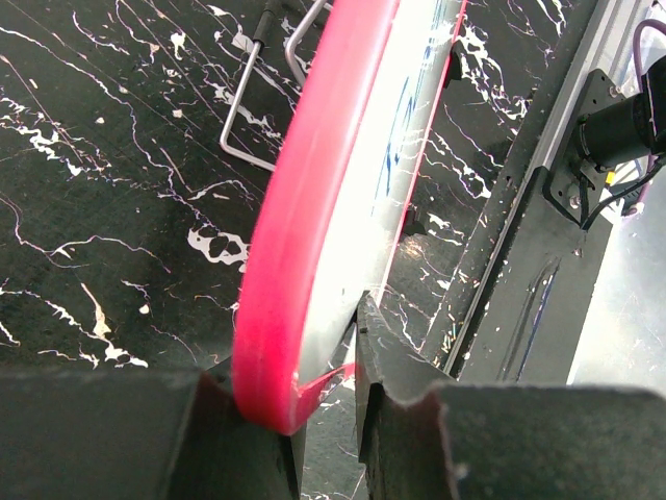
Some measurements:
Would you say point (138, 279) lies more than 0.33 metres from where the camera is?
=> No.
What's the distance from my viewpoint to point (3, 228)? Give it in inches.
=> Depth: 9.2 inches.
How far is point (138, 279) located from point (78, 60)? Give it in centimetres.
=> I get 14.8 centimetres.
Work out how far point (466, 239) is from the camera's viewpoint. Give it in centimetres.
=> About 37.4 centimetres.
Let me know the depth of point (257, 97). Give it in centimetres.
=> 30.8 centimetres.
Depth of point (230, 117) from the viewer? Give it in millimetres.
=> It's roughly 297 millimetres from the lens.
